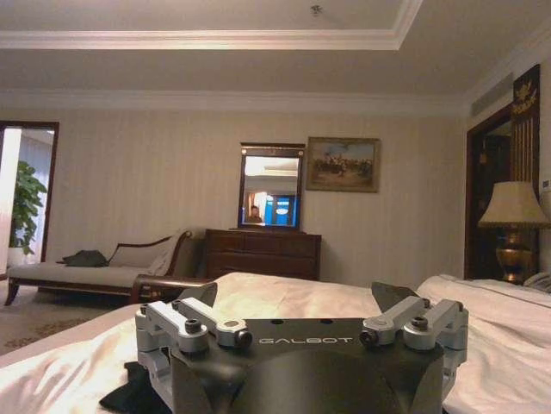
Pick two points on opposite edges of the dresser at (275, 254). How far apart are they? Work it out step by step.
Actual size: about 106.4 cm
Edges: (206, 253), (320, 255)
Size in the image = sqrt((320 - 206)^2 + (255 - 253)^2) = 114 px
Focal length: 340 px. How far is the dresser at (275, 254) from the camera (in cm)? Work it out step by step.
Distance from the camera = focal length * actual size / size in the image = 340 * 106.4 / 114 = 317.3 cm
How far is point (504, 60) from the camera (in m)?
2.79
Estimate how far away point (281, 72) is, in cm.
323.9
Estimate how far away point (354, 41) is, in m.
2.73
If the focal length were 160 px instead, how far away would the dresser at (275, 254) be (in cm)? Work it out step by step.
Distance from the camera = focal length * actual size / size in the image = 160 * 106.4 / 114 = 149.3 cm
